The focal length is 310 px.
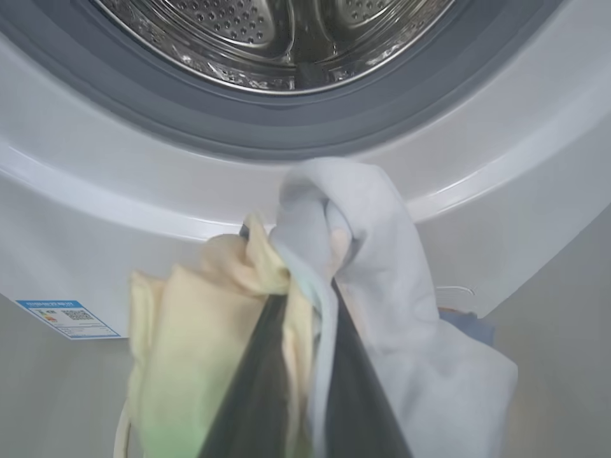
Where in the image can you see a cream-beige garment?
[187,337]

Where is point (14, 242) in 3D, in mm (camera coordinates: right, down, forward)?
(-234, 11, 250)

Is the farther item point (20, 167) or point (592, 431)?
point (592, 431)

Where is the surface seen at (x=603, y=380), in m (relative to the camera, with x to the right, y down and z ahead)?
(0.397, 0.202, 0.396)

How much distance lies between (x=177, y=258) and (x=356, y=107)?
0.626 feet

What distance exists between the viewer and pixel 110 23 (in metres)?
0.200

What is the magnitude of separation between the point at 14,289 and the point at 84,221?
156 mm

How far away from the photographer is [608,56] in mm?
173

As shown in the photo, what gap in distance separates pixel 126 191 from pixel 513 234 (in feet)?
1.091

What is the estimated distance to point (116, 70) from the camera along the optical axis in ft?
0.579

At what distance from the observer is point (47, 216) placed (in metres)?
0.230

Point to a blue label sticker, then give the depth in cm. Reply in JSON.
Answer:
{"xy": [67, 317], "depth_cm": 35.9}

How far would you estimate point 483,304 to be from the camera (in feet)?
1.334

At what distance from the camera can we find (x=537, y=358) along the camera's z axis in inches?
16.39

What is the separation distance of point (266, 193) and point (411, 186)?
0.116m

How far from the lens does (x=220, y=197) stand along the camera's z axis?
9.79 inches

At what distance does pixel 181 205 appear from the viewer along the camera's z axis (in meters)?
0.251

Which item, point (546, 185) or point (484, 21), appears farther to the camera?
point (546, 185)

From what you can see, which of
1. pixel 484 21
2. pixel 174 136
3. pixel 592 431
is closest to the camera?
pixel 484 21
